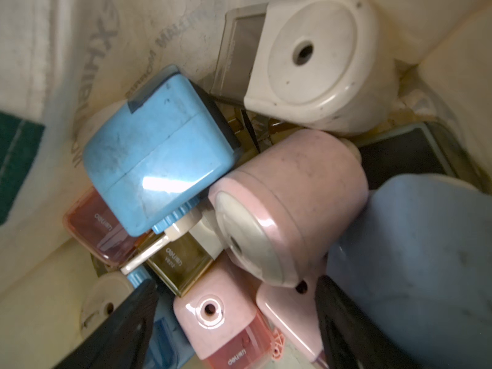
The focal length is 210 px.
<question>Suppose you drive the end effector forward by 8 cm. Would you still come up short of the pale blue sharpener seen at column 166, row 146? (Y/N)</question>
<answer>N</answer>
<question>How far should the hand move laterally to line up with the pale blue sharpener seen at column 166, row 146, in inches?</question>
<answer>left: 1.4 in</answer>
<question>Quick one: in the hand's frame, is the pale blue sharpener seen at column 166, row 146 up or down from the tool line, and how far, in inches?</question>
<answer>up: 2.1 in</answer>
